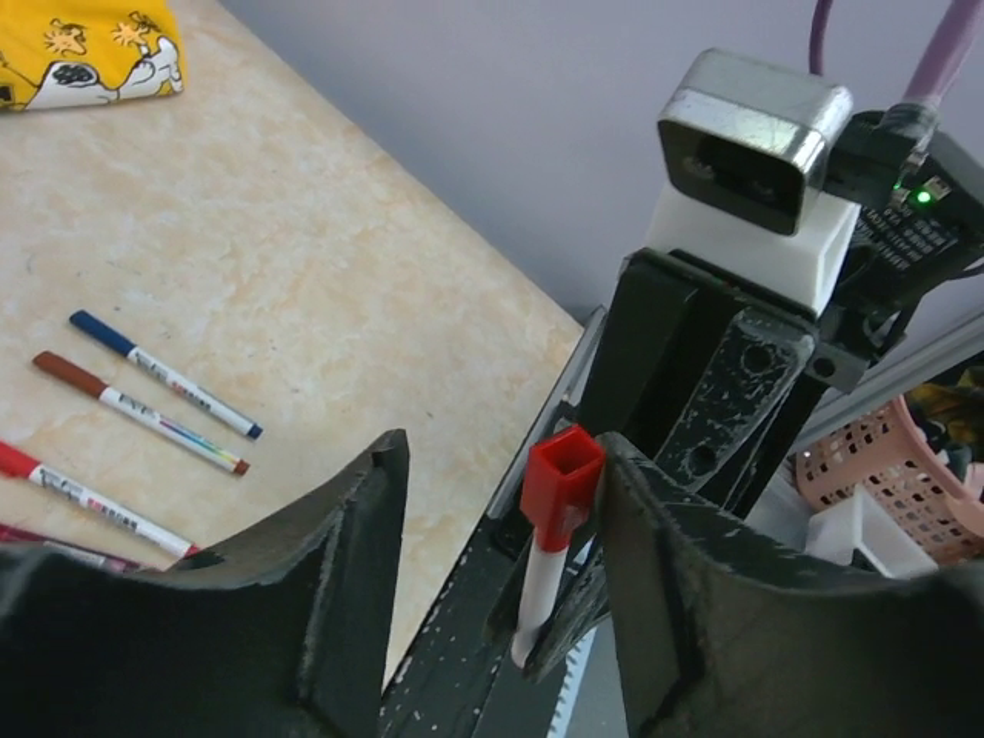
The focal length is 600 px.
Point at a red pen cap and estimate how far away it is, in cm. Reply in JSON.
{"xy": [565, 465], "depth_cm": 13.0}
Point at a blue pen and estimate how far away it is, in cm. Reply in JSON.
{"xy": [83, 322], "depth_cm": 39.0}
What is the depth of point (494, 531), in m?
0.493
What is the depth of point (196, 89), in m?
0.595
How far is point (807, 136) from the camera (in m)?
0.139
